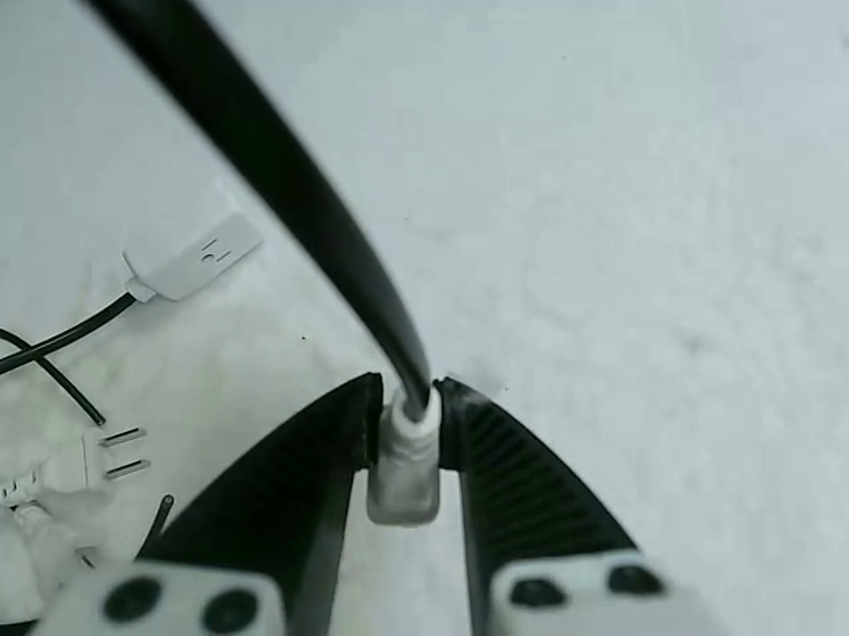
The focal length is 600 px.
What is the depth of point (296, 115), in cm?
29.3
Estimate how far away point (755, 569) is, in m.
0.173
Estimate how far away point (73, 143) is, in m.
0.317
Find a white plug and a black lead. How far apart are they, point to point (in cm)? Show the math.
White plug: pixel (402, 477), depth: about 12.7 cm
Black lead: pixel (265, 159), depth: about 6.0 cm
Offset across the image: about 5.2 cm
Depth offset = 12.7 - 6.0 = 6.7 cm
Total distance = sqrt(offset across the image^2 + depth offset^2) = sqrt(5.2^2 + 6.7^2) = 8.5 cm
